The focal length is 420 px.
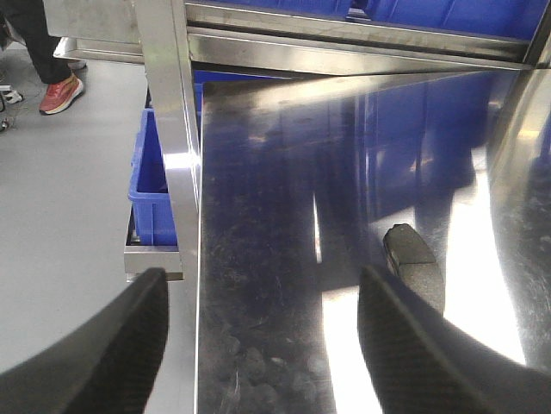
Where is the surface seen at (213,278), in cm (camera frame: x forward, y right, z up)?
(36.9, -4.4, -7.8)

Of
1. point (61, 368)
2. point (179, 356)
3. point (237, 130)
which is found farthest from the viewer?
point (179, 356)

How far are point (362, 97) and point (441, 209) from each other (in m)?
0.241

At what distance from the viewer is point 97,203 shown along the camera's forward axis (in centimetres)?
159.3

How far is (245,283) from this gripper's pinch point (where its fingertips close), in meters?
0.250

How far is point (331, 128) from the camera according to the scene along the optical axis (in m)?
0.556

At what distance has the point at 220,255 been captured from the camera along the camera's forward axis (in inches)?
15.30

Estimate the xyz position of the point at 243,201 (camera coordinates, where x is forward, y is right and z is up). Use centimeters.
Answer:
(44.6, -2.2, -1.4)

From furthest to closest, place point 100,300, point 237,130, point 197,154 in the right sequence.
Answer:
point 100,300 → point 197,154 → point 237,130

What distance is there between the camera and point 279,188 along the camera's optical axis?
46.1cm

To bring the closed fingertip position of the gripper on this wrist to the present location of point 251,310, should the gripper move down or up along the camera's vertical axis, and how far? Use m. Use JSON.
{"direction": "down", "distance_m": 0.068}

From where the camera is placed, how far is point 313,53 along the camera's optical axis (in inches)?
25.56

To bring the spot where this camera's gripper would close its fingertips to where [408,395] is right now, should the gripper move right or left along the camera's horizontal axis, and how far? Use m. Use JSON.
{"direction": "right", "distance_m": 0.030}

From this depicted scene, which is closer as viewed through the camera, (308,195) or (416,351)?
(416,351)

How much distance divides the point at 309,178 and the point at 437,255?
156 millimetres

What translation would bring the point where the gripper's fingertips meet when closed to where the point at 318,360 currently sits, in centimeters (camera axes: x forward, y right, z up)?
(19.2, 3.9, -9.6)

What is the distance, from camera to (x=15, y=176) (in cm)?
170.7

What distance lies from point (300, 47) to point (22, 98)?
1912mm

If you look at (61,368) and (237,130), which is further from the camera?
(237,130)

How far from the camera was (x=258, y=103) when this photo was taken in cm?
60.3

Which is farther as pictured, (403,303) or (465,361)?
(403,303)

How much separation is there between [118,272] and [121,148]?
0.656 metres

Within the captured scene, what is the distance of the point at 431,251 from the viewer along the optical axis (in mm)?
393

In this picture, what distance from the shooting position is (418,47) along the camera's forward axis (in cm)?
70.5

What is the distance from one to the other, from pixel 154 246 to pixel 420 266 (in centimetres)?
77.2

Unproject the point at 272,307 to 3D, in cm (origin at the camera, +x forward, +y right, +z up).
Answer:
(34.7, 0.7, -9.7)

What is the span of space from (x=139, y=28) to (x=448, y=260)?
1.552 ft
